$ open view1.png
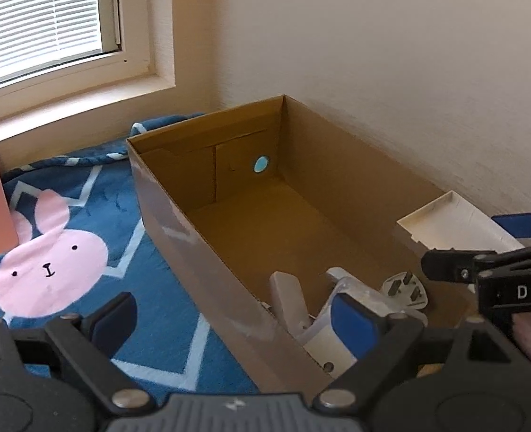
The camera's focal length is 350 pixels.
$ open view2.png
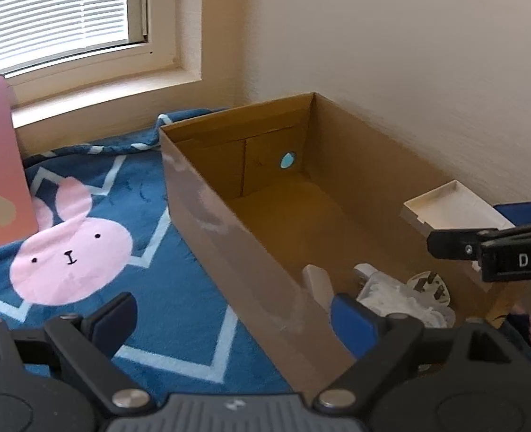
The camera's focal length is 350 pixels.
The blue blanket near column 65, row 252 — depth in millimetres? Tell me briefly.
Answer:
Maybe 363 millimetres.
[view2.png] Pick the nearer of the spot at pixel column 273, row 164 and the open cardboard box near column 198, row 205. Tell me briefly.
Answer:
The nearer one is the open cardboard box near column 198, row 205.
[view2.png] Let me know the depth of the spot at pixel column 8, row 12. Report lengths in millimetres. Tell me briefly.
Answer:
The camera is 373 millimetres from the spot at pixel column 8, row 12.
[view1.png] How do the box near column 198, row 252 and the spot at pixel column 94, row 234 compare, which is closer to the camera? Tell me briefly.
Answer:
The box near column 198, row 252, by the look of it.
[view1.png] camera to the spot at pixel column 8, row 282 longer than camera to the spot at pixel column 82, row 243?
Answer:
no
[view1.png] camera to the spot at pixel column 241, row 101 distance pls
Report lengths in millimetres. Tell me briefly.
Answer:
Roughly 570 millimetres.
